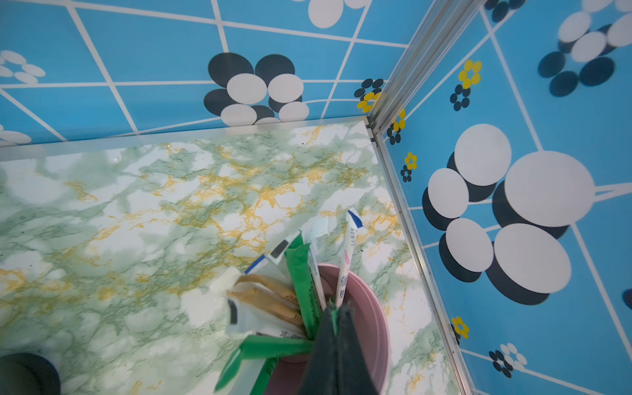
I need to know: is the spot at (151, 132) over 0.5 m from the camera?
Nope
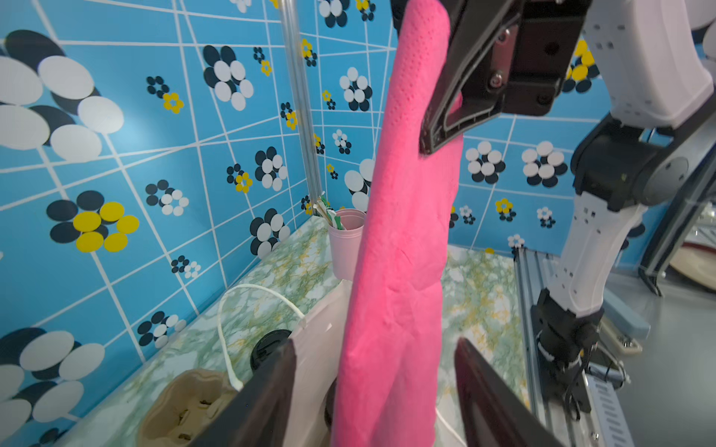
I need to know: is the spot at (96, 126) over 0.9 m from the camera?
Nope
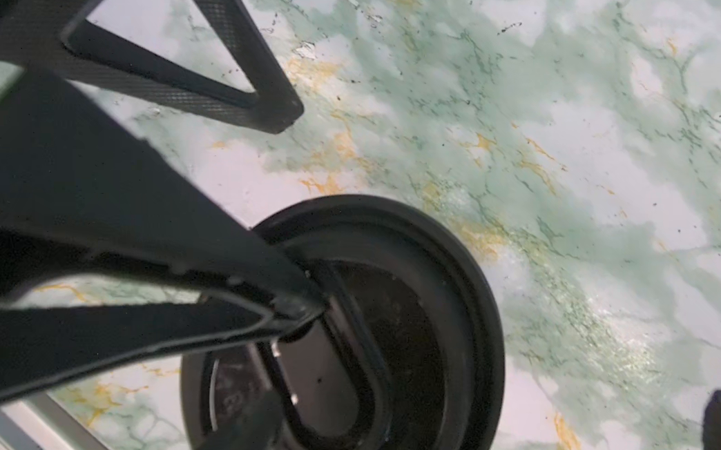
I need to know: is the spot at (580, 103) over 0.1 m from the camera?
Yep
